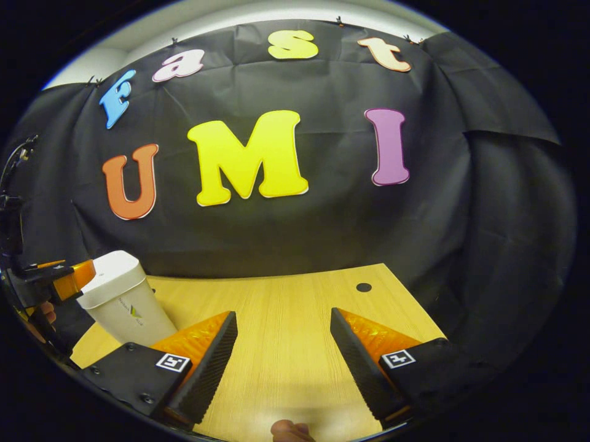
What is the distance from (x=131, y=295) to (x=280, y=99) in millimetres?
748

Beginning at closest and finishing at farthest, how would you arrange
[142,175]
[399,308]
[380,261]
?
[399,308] → [142,175] → [380,261]

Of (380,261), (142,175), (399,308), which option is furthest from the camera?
(380,261)

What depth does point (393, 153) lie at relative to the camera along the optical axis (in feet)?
1.888

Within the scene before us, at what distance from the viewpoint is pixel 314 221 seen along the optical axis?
0.651 m

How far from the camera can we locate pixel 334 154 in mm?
578

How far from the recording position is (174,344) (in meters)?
0.076

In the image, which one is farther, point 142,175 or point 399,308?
point 142,175

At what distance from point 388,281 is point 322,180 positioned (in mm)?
469

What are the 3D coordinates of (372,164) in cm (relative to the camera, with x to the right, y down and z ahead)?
(25.6, -21.3, 59.0)

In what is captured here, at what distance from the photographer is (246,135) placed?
0.546m

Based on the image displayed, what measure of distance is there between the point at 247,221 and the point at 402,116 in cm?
70.3

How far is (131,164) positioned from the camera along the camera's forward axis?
21.02 inches

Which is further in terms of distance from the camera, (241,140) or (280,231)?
(280,231)

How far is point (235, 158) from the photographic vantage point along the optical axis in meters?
0.563

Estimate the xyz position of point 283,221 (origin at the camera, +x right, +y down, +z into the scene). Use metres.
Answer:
(-0.037, 0.001, 0.642)

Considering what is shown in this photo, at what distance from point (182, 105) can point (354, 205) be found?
28.89 inches

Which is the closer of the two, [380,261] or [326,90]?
[326,90]

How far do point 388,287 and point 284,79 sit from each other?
885 millimetres

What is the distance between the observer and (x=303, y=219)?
64.5cm

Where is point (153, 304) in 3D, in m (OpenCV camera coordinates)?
(-0.343, 0.231, 0.345)

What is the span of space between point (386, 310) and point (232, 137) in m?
0.765

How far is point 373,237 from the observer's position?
2.267 ft
